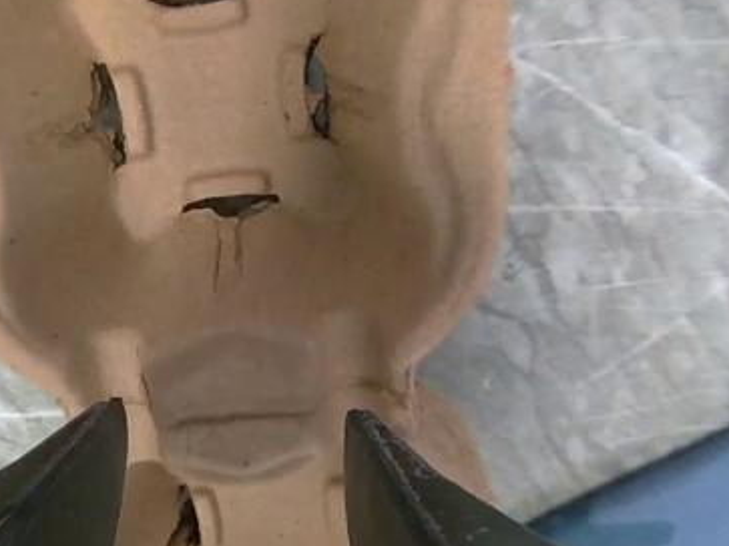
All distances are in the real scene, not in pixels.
### For the log: distance between point (499, 454) and point (63, 420)? Reply in plain English.
About 130 mm.

### What's the depth to point (378, 139)? Reply in plain English.
152 mm from the camera.

### For this image, determine the depth of point (499, 454). Reply in plain English.
It's roughly 238 mm from the lens.

### What's the front-to-back distance from point (470, 530) to point (354, 161), relative to the camera? Reply in plain English.
My estimate is 76 mm.

